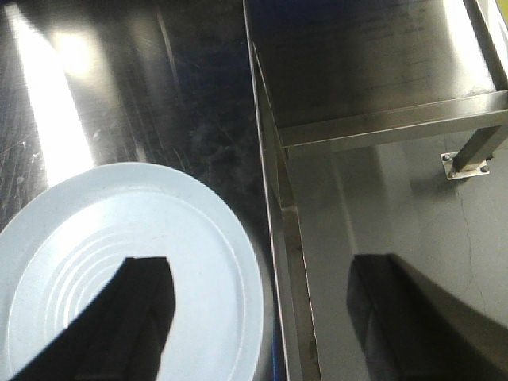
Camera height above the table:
24.0 cm.
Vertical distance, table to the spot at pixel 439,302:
14.5 cm.
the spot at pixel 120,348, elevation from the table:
16.0 cm.
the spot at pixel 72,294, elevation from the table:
0.0 cm.
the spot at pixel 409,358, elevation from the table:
15.4 cm.
